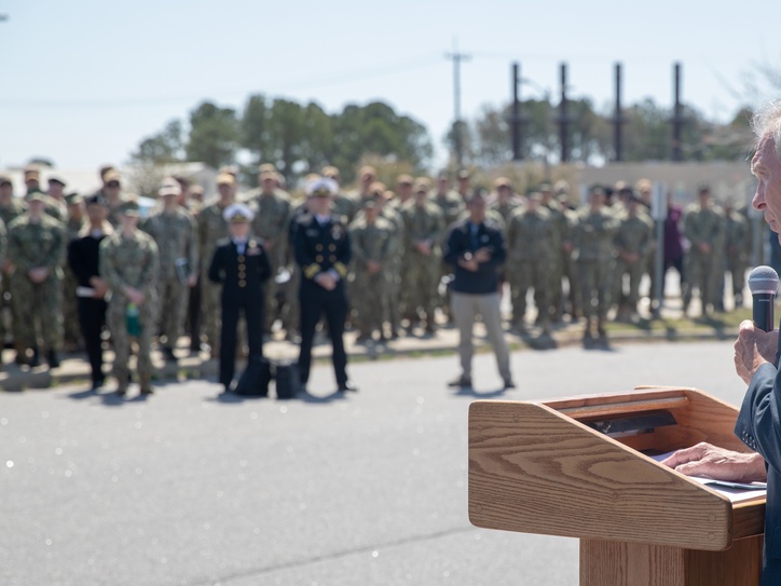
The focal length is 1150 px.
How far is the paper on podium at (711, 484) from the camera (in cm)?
261.3
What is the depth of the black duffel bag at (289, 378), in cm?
1112.5
